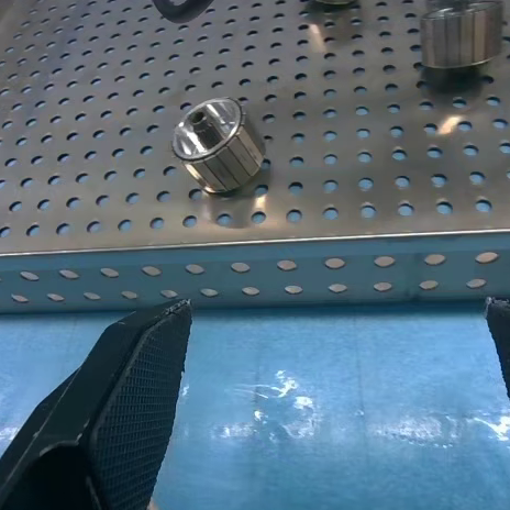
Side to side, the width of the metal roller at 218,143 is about 3.2 centimetres.
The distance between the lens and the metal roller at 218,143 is 17.8 centimetres.
